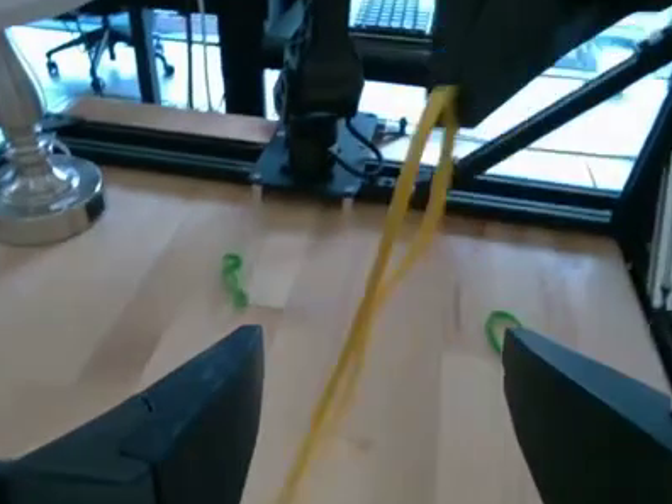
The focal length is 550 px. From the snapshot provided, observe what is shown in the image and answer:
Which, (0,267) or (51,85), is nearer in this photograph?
(0,267)

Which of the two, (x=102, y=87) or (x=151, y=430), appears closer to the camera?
(x=151, y=430)

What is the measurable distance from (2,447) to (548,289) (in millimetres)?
488

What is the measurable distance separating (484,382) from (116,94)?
2806mm

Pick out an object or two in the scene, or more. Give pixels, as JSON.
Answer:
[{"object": "yellow band", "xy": [387, 275]}]

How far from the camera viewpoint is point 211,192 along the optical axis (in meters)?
0.64

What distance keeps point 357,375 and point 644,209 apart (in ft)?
1.21

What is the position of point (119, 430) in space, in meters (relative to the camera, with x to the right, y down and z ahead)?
(-0.026, 0.021, 0.063)

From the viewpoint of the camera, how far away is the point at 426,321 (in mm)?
503

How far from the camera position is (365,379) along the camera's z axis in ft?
1.47

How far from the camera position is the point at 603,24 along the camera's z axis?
5.76 inches

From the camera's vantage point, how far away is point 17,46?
49.1 centimetres

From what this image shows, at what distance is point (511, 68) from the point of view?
122 millimetres

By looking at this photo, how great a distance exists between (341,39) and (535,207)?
0.29 metres

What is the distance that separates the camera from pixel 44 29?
338.1 centimetres

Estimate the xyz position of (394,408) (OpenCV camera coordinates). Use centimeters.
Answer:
(4.5, 12.1, 42.7)

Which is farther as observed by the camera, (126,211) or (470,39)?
(126,211)

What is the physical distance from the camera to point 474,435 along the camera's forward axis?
1.354 feet
